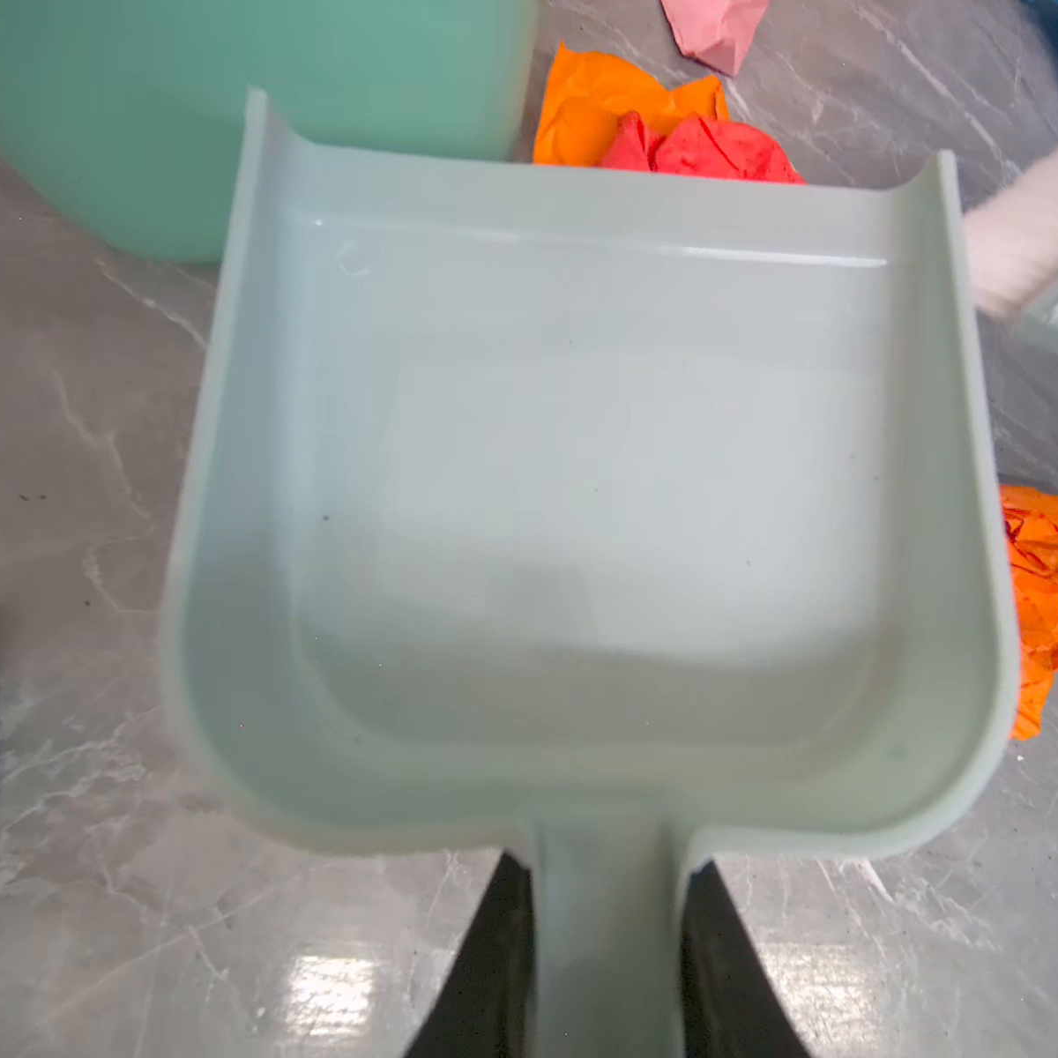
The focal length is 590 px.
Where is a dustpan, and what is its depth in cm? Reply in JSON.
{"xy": [558, 459], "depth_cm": 11.5}
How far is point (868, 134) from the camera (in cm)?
32.0
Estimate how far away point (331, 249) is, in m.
0.116
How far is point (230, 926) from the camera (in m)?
0.193
